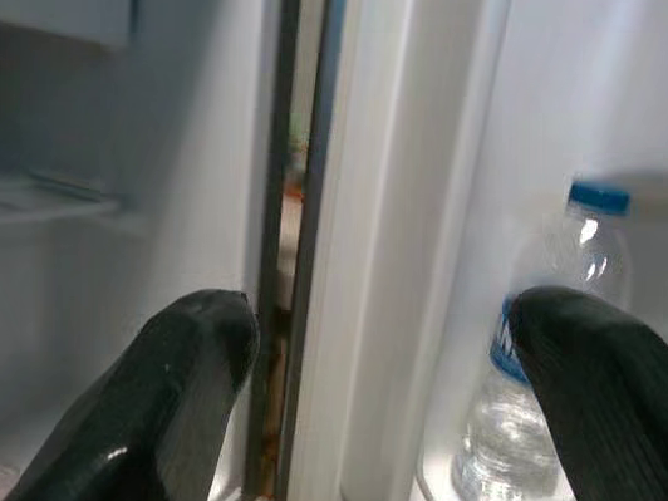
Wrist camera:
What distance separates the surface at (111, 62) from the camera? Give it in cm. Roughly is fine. Close to 33cm.
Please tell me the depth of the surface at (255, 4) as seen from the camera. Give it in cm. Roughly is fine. Close to 28cm.
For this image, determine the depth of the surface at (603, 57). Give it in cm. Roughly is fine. 28cm or so.
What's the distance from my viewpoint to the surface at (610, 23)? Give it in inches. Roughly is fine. 11in.
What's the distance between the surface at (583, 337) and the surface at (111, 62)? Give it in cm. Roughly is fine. 33cm or so.
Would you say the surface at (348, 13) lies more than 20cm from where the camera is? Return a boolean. true
